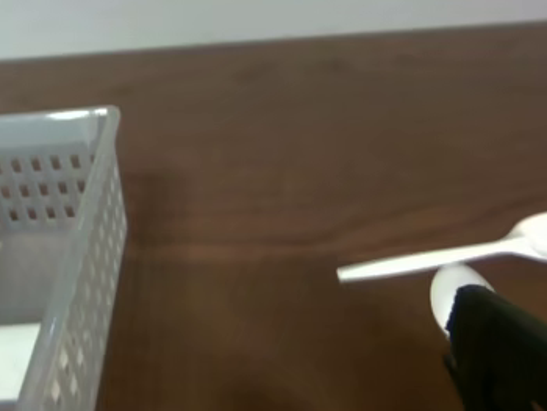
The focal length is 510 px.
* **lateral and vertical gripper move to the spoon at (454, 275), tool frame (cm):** 14.1 right, 12.5 down
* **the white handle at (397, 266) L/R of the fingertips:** right
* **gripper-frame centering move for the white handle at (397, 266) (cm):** 11.3 right, 12.8 down
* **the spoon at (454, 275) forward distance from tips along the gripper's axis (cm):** 16.1
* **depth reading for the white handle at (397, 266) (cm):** 30.5
